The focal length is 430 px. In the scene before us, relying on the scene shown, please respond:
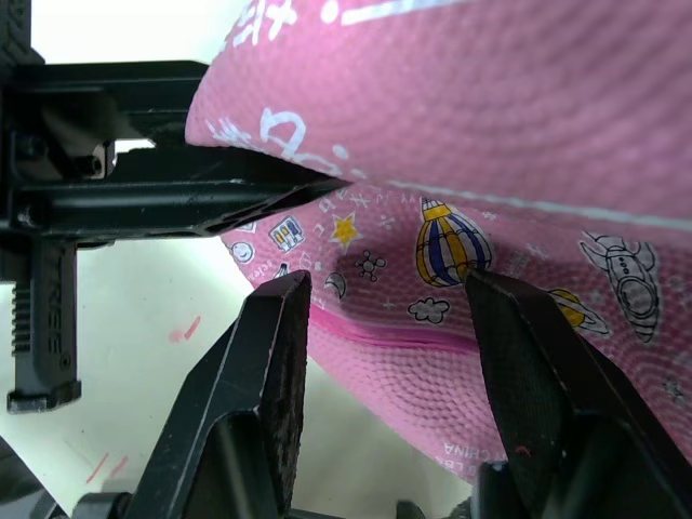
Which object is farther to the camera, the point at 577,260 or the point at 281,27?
the point at 577,260

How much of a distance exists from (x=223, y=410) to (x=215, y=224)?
0.121 ft

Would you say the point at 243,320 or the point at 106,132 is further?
the point at 106,132

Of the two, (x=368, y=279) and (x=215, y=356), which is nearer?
(x=215, y=356)

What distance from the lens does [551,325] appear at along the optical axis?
6.8cm

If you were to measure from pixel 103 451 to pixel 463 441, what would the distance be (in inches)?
8.87

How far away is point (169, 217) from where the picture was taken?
7.9 centimetres

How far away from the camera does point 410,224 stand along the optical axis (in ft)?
0.35

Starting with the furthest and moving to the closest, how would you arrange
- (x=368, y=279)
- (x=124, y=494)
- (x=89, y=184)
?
1. (x=124, y=494)
2. (x=368, y=279)
3. (x=89, y=184)

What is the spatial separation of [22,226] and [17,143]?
1.6 cm

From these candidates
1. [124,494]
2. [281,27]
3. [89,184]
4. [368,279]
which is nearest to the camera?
[281,27]

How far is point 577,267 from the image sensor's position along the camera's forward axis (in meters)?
0.10

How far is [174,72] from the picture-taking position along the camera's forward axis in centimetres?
8.5

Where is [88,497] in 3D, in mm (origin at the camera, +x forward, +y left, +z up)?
(208, 128, -120)

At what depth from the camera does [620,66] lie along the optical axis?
4.5cm

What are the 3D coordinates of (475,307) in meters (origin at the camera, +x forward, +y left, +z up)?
(0.091, -0.028, -0.011)

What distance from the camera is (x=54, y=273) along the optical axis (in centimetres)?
9.5

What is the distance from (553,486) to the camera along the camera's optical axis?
62 mm

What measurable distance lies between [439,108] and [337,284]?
6.8 centimetres

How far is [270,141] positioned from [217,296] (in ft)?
0.59

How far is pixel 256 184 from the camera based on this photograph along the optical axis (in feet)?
0.25

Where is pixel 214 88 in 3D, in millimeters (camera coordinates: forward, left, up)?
(66, 20, 26)
